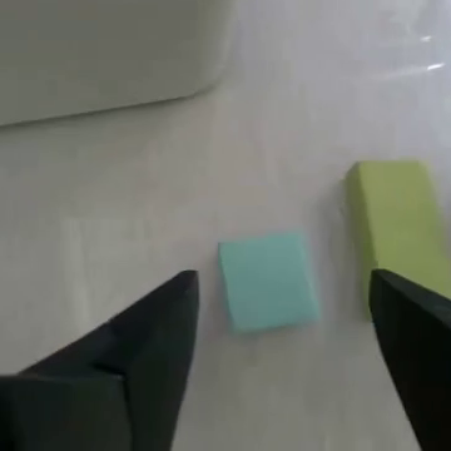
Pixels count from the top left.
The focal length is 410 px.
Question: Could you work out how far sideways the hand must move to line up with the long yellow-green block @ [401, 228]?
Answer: Right by 0.045 meters.

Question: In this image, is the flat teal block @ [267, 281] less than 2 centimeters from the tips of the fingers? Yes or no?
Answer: No.

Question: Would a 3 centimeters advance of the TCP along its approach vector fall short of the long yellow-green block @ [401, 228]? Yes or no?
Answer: Yes.

